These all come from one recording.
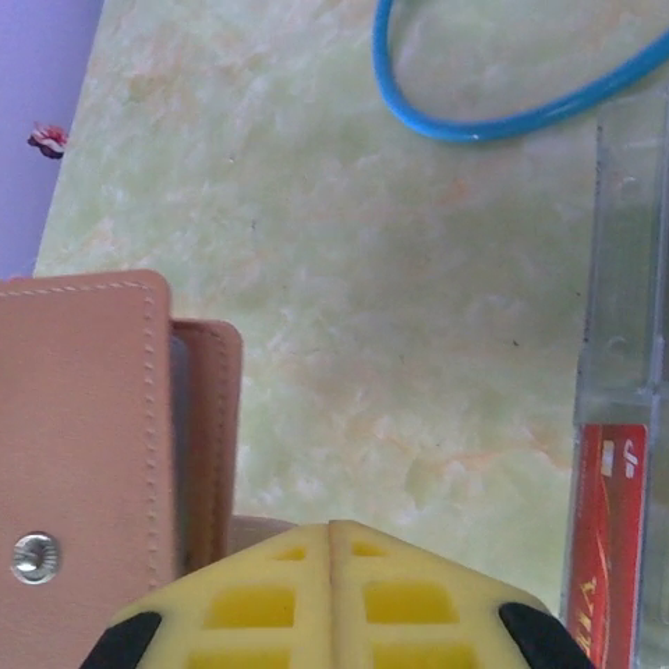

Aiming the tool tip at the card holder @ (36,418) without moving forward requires 0.053 m left and 0.017 m up.
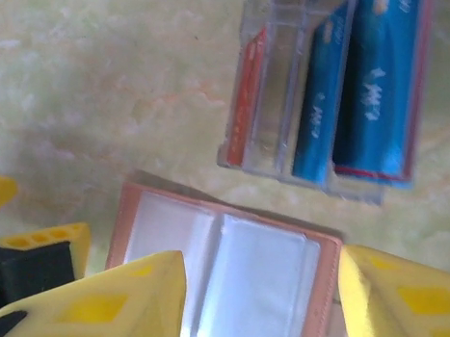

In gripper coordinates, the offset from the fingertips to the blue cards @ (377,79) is 0.049 m right, 0.021 m up and 0.079 m forward.
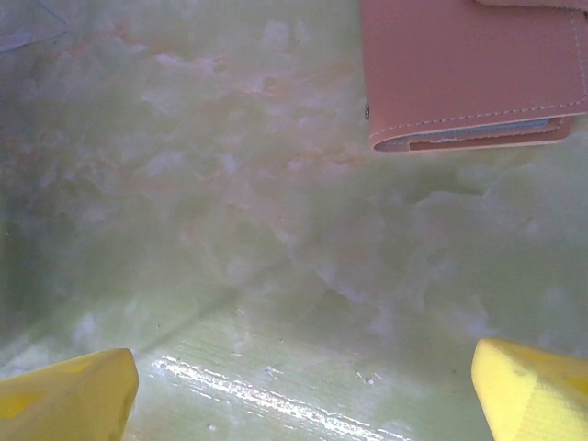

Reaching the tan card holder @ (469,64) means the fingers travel 0.062 m right, 0.070 m up and 0.074 m forward.
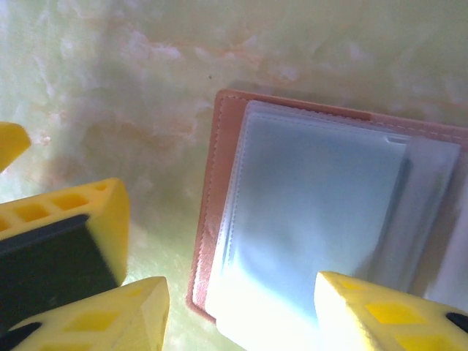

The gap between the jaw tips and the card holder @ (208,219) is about 0.045 m.
